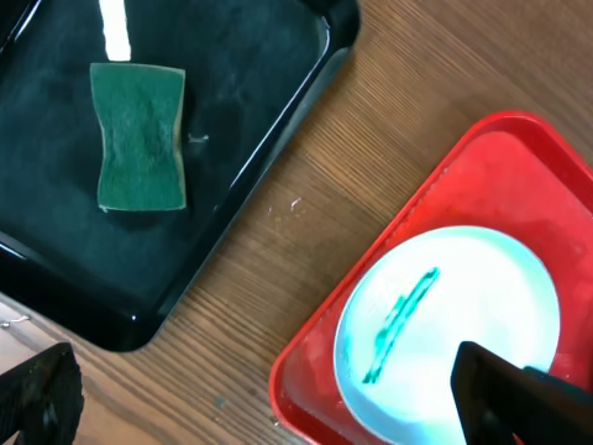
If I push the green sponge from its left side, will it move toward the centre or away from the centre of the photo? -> toward the centre
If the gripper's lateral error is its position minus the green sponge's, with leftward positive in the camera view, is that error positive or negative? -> negative
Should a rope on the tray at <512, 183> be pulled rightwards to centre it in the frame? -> no
